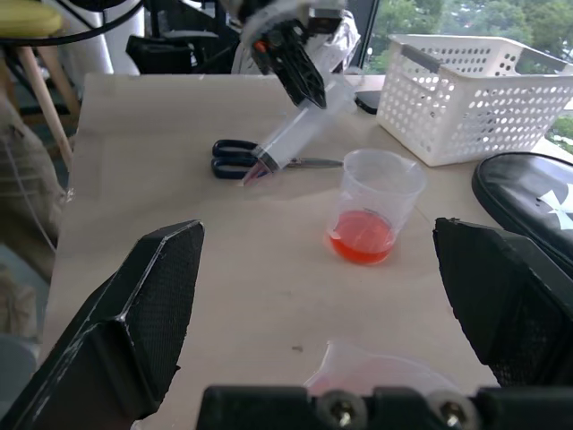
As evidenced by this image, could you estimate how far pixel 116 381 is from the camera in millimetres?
62

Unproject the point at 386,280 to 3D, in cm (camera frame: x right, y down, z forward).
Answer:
(9.5, 6.0, 32.3)

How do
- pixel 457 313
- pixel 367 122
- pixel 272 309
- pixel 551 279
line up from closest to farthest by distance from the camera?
pixel 551 279, pixel 457 313, pixel 272 309, pixel 367 122

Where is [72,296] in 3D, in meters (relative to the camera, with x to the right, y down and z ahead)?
(-0.164, 0.064, 0.273)

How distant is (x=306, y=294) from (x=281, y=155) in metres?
0.17

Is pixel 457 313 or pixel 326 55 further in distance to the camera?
pixel 326 55

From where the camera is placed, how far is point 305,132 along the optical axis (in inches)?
15.84

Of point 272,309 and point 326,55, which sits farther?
point 326,55

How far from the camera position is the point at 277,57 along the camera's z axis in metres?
0.36

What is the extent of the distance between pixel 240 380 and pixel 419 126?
0.40 meters

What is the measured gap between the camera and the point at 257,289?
0.981 ft

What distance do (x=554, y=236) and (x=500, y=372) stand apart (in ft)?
1.24

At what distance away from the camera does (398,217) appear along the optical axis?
11.93 inches

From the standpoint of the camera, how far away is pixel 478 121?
1.456ft

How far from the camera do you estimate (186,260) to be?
0.09m

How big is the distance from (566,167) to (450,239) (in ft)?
1.68

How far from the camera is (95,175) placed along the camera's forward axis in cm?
39.4

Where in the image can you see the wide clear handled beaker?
[375,368]
